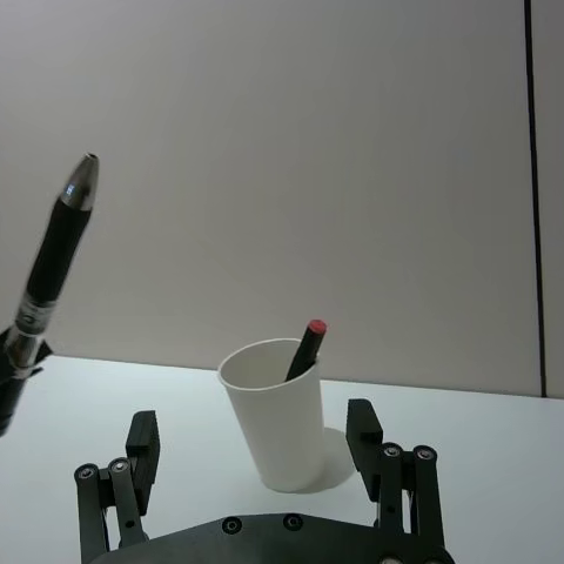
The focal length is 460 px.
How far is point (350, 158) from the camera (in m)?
0.449
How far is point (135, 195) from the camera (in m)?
0.605
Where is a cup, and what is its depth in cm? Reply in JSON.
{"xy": [280, 411], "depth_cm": 36.2}
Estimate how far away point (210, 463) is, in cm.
46.2
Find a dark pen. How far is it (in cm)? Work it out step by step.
Position in the image: (71, 214)
Endpoints: (23, 292), (55, 304)
Size in pixels = sqrt((55 - 23)**2 + (304 - 292)**2) = 34 px
Physical size ~ 1.1 cm
Depth = focal length * physical size / size in pixels = 460 * 1.1 / 34 = 14.9 cm
